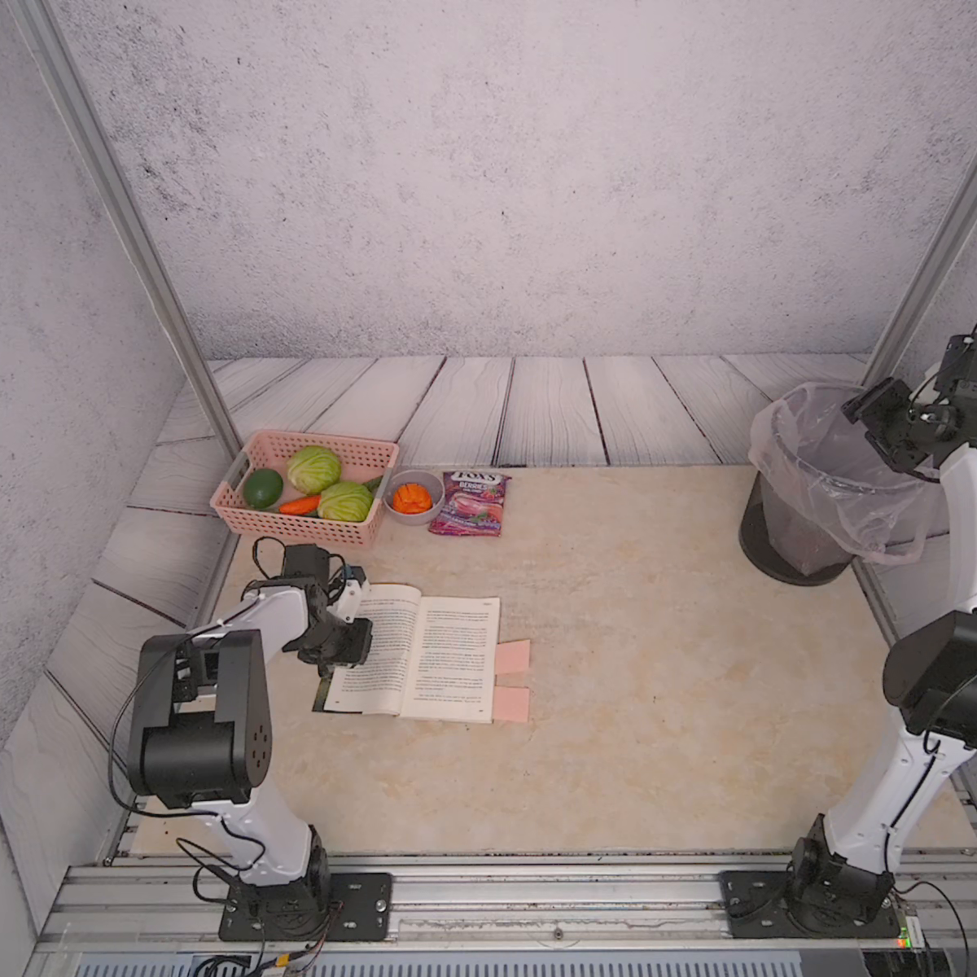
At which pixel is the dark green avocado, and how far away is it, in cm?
(262, 486), 115.8 cm
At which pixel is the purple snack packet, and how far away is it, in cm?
(471, 505), 114.8 cm
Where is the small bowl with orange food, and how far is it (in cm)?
(411, 496), 110.2 cm
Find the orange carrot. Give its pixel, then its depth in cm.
(300, 505), 114.4 cm
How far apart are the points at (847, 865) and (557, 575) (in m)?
0.573
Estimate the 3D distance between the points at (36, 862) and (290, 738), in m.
0.304
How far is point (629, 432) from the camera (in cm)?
121.0
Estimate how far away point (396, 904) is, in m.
0.764
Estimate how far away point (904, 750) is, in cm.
56.3
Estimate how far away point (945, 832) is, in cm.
80.8
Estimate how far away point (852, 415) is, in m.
0.775
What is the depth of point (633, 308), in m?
1.011
